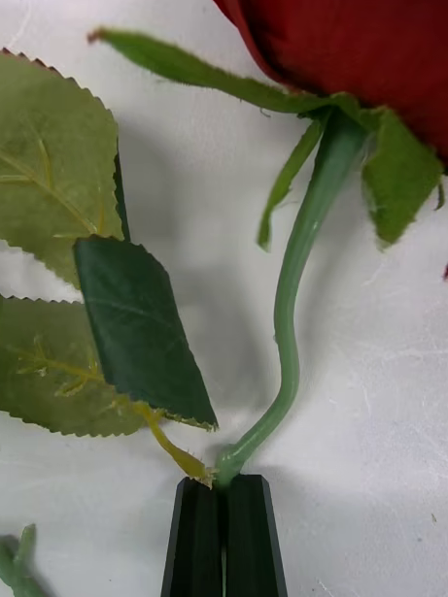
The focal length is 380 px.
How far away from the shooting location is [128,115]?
9.3 centimetres

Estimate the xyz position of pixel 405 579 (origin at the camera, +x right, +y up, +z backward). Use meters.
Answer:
(0.051, -0.078, -0.107)

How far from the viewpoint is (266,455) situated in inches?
4.08

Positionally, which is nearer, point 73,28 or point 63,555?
point 73,28

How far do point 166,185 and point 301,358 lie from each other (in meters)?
0.056

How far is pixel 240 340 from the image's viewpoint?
9.9cm

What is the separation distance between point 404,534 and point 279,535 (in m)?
0.034

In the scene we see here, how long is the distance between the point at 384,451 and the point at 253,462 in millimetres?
35

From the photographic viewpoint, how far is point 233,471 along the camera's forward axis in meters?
0.102

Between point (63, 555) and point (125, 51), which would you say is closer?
point (125, 51)

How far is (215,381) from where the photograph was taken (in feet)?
0.332

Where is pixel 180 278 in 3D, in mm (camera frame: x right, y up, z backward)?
(-11, 5, -98)

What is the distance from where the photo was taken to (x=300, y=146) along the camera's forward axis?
9.0cm

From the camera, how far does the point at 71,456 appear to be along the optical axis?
0.106 meters

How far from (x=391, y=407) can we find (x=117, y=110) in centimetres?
10.3

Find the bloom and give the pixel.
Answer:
[357, 53]

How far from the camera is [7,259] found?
99 millimetres
